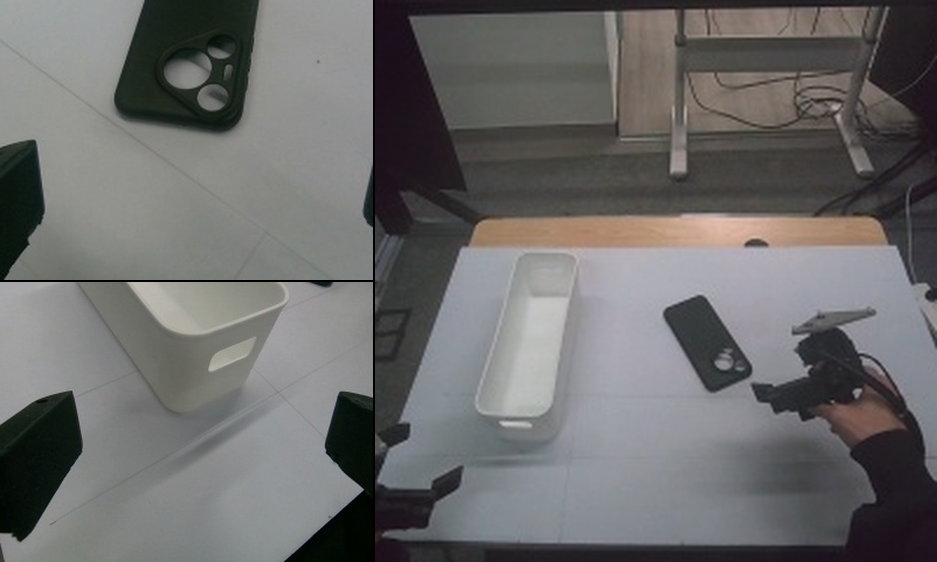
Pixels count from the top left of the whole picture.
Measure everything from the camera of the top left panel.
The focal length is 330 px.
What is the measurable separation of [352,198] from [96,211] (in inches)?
5.40

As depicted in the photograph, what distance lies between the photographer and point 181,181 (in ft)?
0.61

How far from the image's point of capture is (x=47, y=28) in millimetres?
236

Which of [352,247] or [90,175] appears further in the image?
[90,175]

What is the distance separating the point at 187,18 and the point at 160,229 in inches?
5.30

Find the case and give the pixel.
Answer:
(193, 23)

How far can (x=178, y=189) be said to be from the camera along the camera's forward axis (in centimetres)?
18.3

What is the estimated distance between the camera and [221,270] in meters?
0.17

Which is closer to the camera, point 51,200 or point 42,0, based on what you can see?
point 51,200

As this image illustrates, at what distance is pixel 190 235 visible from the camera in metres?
0.17

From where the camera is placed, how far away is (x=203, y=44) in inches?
8.04

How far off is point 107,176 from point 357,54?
0.552 feet

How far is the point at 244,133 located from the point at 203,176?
0.04 m

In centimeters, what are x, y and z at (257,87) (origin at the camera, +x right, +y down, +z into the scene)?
(4.3, -3.2, 20.1)

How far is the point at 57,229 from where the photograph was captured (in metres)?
0.18

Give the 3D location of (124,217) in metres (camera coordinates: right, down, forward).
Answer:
(-0.035, 0.043, 0.180)

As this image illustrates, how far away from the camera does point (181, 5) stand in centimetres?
22.0

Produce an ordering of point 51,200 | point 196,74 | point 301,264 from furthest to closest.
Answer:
point 196,74 > point 51,200 > point 301,264
